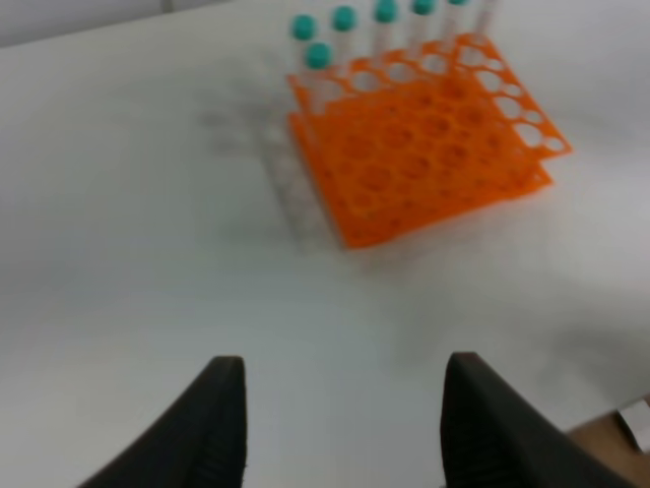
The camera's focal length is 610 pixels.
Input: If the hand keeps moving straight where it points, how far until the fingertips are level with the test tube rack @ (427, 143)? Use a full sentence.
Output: In the gripper's forward direction, the gap from the tips to the test tube rack @ (427, 143) measures 0.423 meters.
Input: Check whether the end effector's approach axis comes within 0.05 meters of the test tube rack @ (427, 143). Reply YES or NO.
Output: NO
